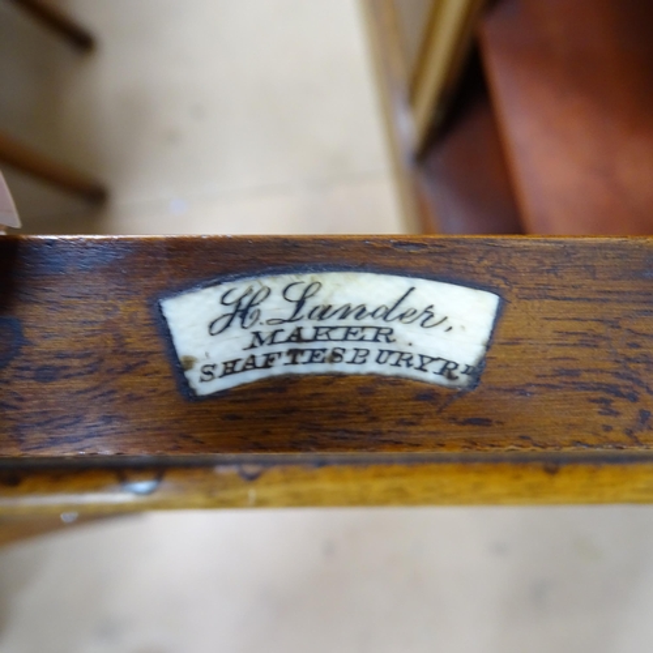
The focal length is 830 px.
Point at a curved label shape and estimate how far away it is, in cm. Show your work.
Location: (331, 329)
Edges: (171, 332), (493, 324)
Size in the image = sqrt((493 - 171)^2 + (332 - 324)^2) = 322 px
Actual size ≈ 4.0 cm
Depth = focal length * actual size / size in the image = 830 * 4.0 / 322 = 10.3 cm
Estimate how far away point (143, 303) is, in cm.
10.2
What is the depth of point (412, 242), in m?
0.104
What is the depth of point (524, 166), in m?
0.150
